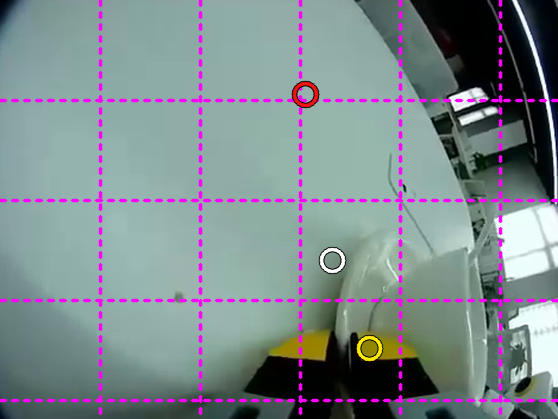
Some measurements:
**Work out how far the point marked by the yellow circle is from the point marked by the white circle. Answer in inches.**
2.5 inches

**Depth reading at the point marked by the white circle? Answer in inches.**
5.5 inches

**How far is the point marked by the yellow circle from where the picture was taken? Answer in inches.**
3.2 inches

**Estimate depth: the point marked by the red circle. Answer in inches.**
6.7 inches

